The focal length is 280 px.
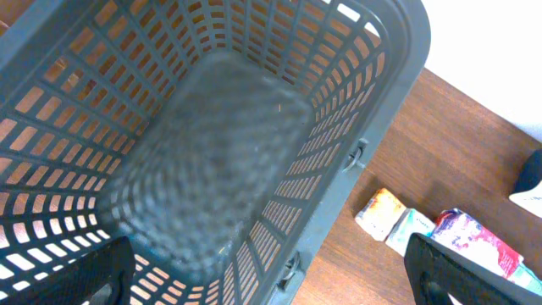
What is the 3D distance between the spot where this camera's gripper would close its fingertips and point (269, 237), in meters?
0.22

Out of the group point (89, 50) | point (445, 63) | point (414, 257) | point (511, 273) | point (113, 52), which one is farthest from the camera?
point (445, 63)

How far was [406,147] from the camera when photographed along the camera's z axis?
1.718 ft

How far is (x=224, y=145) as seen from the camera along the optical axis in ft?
1.53

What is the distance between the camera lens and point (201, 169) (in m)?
0.46

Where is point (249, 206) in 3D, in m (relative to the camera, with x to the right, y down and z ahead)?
(-0.037, 0.087, 0.452)

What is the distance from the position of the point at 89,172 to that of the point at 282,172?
289 millimetres

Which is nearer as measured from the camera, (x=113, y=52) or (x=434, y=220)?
(x=113, y=52)

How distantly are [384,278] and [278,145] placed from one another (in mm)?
297

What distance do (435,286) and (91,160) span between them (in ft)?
1.41

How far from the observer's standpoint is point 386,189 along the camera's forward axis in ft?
1.58

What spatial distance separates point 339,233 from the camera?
484 millimetres

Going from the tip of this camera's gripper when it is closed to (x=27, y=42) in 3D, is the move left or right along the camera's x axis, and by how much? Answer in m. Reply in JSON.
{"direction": "left", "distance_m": 0.210}

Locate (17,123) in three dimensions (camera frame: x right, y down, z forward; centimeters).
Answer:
(-25.1, -2.9, 26.9)

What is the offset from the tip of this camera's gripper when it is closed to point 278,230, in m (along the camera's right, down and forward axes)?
(0.008, 0.046, 0.187)

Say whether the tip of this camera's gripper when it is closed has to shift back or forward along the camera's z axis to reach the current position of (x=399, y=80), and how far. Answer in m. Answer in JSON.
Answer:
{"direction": "forward", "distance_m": 0.139}

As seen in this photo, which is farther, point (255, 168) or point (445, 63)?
point (445, 63)

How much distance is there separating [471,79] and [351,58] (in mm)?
345

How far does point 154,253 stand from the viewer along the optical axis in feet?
1.43

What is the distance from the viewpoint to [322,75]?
15.63 inches

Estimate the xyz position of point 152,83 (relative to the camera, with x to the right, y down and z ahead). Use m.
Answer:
(-0.175, -0.103, 0.403)

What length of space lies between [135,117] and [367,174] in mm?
406

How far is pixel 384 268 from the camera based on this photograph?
18.86 inches

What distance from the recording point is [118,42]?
30.4 cm

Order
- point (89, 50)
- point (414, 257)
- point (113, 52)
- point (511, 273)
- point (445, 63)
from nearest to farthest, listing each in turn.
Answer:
point (414, 257)
point (89, 50)
point (113, 52)
point (511, 273)
point (445, 63)

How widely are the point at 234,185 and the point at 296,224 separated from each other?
0.24 meters

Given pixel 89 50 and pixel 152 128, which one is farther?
pixel 152 128
